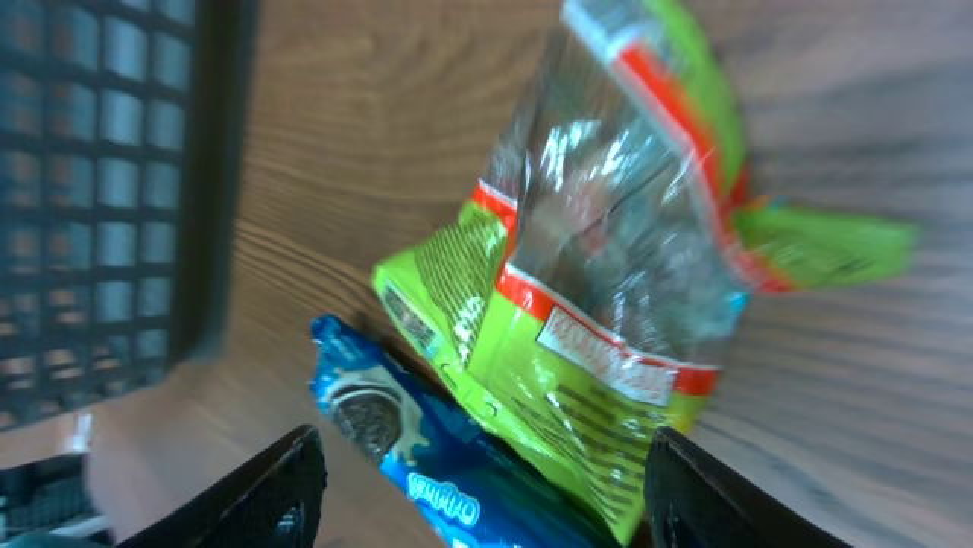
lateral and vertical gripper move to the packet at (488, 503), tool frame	right 0.2 centimeters, then down 7.7 centimeters
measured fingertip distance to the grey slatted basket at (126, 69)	29.5 centimeters
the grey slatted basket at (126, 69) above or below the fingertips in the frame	above
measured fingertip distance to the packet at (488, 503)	9.4 centimeters
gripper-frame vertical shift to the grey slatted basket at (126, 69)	up 6.1 centimeters
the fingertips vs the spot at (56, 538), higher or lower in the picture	higher
